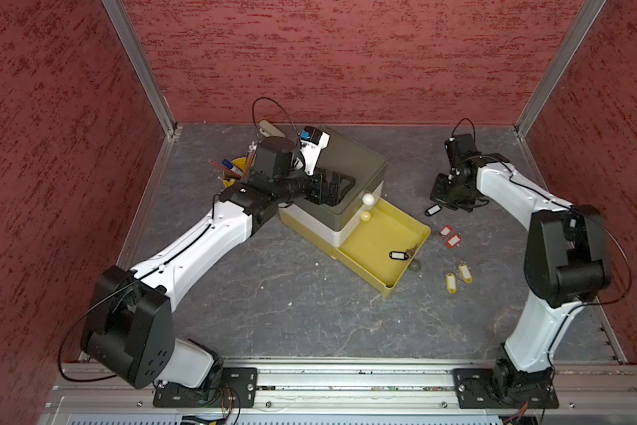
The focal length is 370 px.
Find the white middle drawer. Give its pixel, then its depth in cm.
(309, 219), 84.7 cm
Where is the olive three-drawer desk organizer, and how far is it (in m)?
(327, 226), 0.828 m
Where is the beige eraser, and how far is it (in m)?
(265, 128), 1.184 m
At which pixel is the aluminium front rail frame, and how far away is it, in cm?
(296, 400), 74.4 cm
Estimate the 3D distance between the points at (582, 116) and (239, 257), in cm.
98.3
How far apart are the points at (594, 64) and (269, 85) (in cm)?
88.9
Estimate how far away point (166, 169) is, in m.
1.147
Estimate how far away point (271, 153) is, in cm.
61.9
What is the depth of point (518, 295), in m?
0.882
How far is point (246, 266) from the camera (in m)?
0.925
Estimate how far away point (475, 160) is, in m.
0.713
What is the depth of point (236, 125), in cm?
122.8
